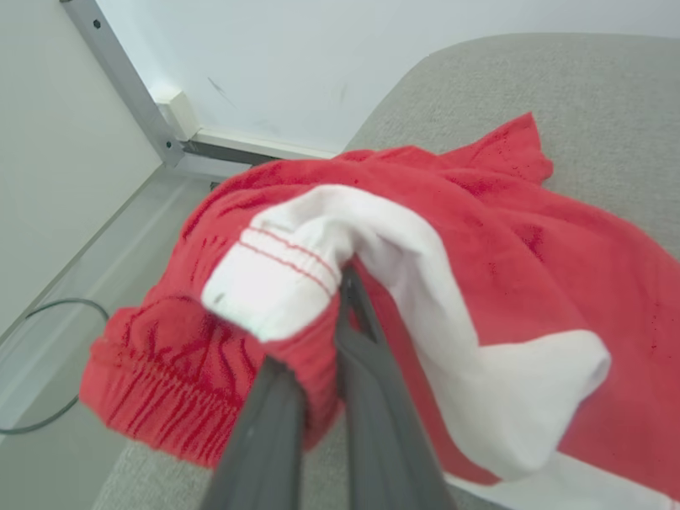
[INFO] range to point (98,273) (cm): 70.0
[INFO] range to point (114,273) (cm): 73.3
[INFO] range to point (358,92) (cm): 53.9
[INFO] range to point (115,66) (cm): 60.9
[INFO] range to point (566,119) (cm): 26.3
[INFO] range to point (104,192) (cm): 65.2
